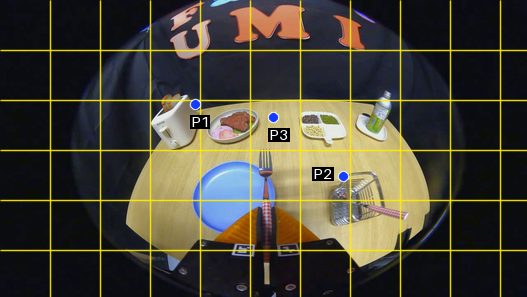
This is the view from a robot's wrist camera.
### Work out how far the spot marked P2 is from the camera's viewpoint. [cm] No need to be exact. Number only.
30

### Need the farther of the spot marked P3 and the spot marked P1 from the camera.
spot marked P1

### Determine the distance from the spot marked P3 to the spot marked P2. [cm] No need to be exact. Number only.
35

